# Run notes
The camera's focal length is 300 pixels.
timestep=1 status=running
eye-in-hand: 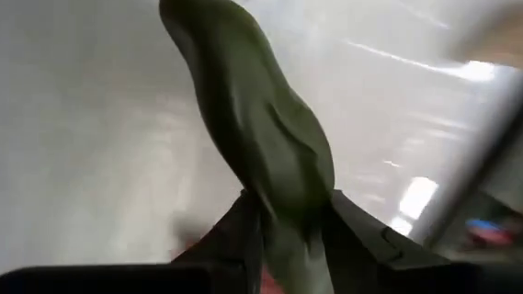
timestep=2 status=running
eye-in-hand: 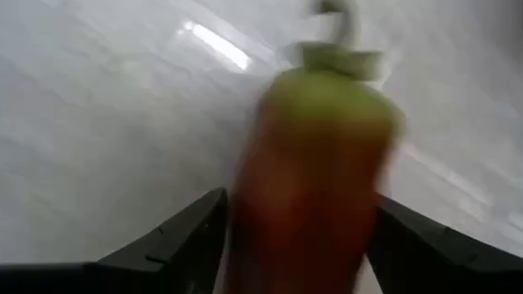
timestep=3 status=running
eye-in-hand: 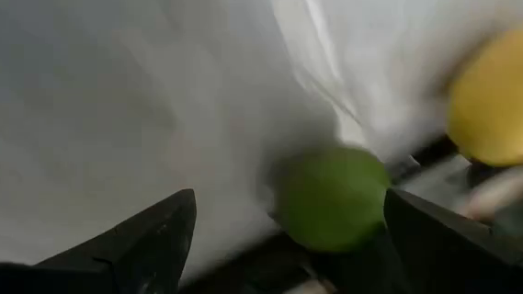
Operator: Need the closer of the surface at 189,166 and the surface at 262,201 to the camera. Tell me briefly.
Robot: Should be the surface at 189,166.
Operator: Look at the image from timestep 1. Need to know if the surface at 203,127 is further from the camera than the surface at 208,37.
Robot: Yes.
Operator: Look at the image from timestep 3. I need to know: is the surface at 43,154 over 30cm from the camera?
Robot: No.
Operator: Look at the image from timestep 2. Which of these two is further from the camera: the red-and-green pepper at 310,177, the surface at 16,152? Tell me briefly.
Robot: The surface at 16,152 is further.
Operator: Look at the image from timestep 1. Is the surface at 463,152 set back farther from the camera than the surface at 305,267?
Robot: Yes.
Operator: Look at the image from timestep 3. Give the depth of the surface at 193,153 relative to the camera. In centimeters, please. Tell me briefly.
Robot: 15.4cm or so.
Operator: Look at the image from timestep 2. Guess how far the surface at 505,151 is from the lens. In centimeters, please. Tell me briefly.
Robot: I'd estimate 13.9cm.
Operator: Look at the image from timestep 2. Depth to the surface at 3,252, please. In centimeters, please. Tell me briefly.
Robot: That's 12.5cm.
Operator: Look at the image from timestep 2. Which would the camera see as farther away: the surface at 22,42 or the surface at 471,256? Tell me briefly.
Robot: That's the surface at 22,42.
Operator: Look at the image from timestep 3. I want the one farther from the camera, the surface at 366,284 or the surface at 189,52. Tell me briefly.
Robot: The surface at 366,284, I'd say.
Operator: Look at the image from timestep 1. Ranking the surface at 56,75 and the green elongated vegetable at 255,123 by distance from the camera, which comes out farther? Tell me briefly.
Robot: The surface at 56,75.
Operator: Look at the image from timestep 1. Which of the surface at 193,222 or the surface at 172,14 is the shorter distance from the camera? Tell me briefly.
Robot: Closer: the surface at 172,14
